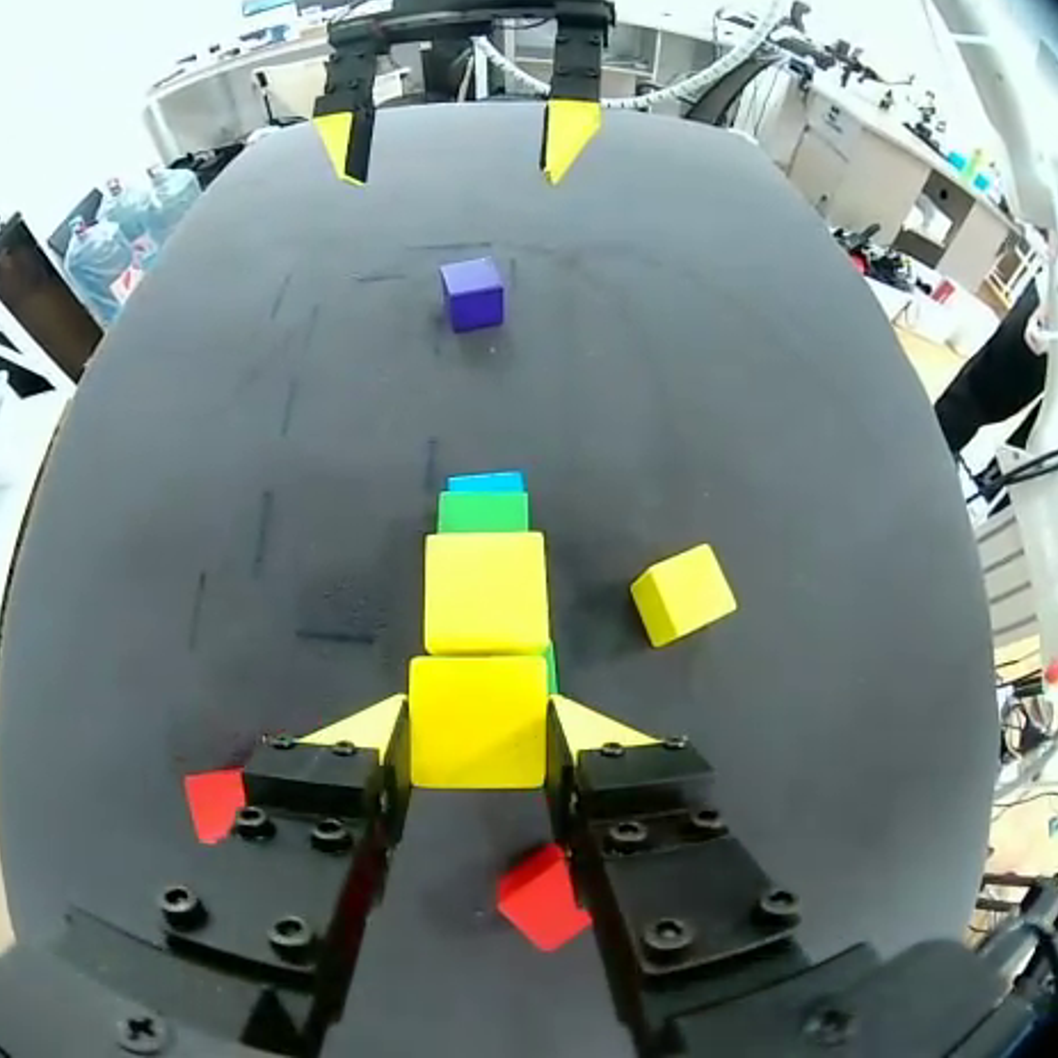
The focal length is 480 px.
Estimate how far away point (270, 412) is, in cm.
25.4
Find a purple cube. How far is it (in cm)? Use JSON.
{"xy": [471, 282], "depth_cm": 24.6}
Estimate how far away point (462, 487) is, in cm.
19.5
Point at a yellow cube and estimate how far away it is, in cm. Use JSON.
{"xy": [478, 709], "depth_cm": 10.2}
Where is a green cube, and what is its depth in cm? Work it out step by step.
Pixel: (467, 510)
Edges: (439, 511), (526, 511)
Size in the image = 526 - 439 = 87 px
True size ≈ 2.9 cm
Depth = focal length · true size / size in the image = 480 · 2.9 / 87 = 16.0 cm
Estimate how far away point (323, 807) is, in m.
0.066
